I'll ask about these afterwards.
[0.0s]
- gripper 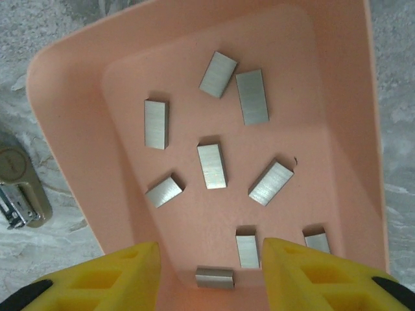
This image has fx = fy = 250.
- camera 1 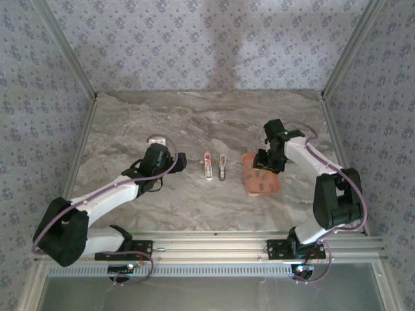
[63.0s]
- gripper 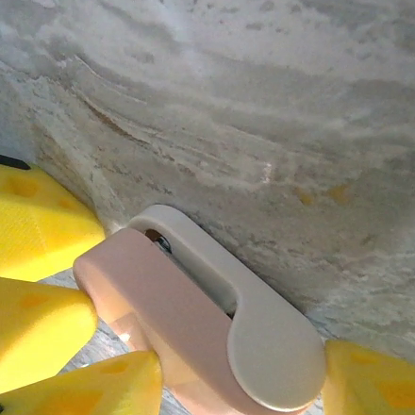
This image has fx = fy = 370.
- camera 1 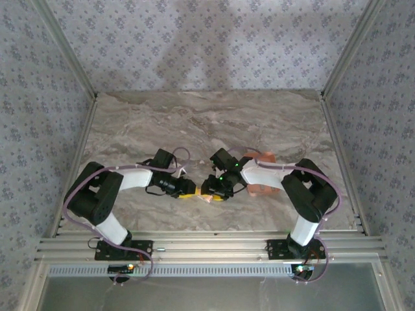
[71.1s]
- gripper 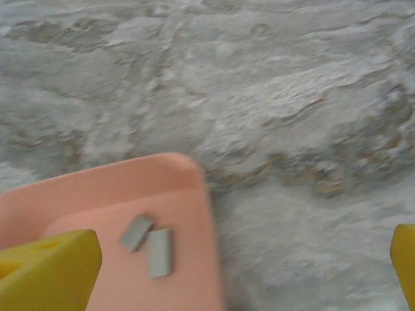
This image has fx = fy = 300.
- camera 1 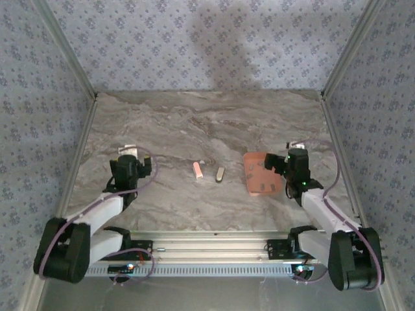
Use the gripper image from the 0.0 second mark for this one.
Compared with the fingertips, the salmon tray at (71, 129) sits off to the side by 64 mm to the left.
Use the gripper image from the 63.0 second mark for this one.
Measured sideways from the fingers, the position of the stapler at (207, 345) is 8 mm to the left.
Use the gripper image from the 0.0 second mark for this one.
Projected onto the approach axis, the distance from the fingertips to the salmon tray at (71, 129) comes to 41 mm.
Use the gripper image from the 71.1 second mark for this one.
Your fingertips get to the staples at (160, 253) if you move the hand 49 mm to the left, 68 mm down and 56 mm forward.
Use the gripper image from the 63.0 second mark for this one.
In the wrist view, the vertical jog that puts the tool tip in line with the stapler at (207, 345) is 10 mm up.
